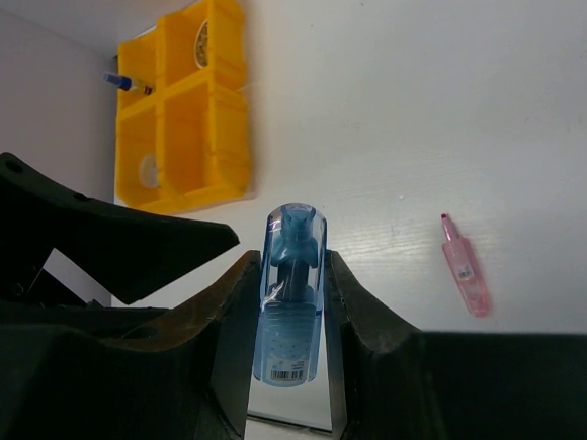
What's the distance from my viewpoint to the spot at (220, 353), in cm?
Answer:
7.9 cm
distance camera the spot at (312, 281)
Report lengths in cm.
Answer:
15.2 cm
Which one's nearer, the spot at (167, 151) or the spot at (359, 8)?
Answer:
The spot at (359, 8)
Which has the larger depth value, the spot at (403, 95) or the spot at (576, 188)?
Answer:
The spot at (403, 95)
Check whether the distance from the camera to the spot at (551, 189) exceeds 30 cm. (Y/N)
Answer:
Y
